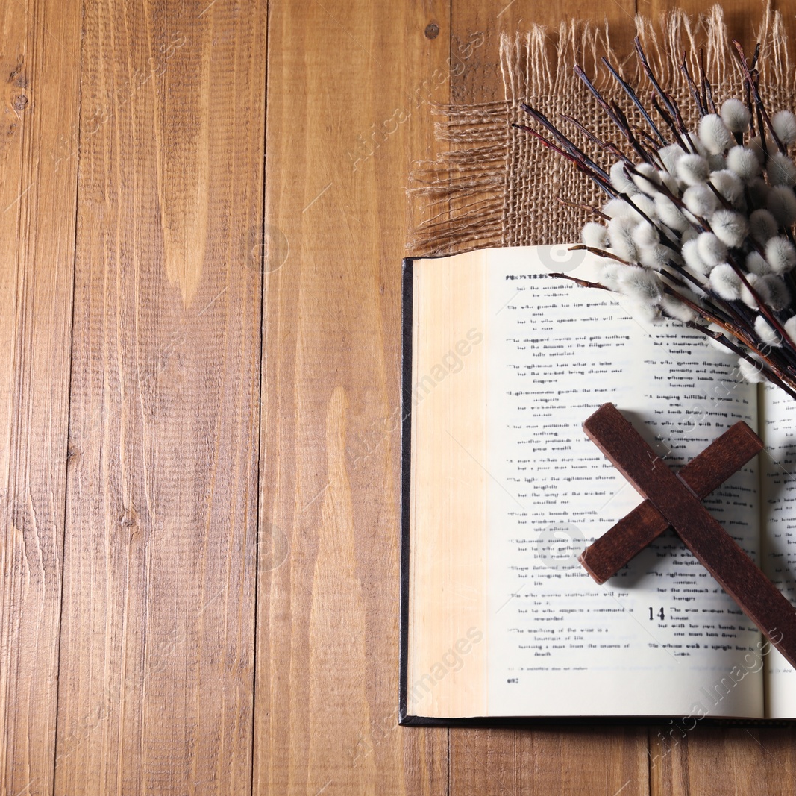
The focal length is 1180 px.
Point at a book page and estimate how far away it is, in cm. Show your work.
Location: (585, 497)
Edges: (560, 247), (635, 712)
Size in pixels = sqrt((635 - 560)^2 + (712 - 247)^2) = 471 px
Actual size: about 21.0 cm
Distance = focal length * actual size / size in pixels = 1180 * 21.0 / 471 = 52.6 cm
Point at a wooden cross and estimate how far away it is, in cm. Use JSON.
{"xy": [715, 549], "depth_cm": 50.8}
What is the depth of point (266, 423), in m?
0.567
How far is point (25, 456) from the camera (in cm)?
57.6
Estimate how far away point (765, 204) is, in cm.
48.6
